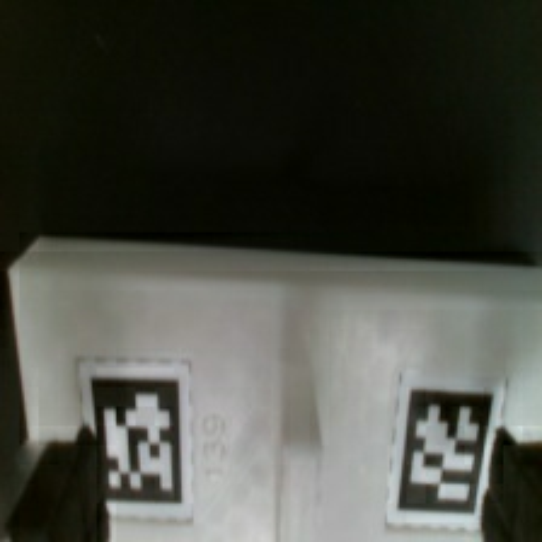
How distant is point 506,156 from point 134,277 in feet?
0.29

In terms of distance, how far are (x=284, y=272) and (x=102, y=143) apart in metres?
0.04

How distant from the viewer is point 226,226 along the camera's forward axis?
0.09 meters

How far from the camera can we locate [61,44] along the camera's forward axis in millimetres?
84

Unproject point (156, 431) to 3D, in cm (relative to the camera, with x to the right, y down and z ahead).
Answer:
(-2.8, 2.2, 9.2)

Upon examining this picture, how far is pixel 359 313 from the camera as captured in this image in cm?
8.8

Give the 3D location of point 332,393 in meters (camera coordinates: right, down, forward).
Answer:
(0.014, 0.017, 0.091)

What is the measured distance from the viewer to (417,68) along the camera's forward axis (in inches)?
3.41

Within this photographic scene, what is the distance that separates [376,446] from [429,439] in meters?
0.01

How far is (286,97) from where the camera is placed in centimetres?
8.7

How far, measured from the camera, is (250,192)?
0.09 m

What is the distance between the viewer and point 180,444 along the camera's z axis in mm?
92

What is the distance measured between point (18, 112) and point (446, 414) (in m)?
0.11

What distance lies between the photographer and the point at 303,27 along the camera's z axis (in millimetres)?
84

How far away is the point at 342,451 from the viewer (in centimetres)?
9.4

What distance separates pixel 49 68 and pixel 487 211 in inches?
4.07

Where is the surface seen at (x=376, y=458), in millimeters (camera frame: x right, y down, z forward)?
(25, 27, 95)

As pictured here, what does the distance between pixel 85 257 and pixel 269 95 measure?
47 millimetres
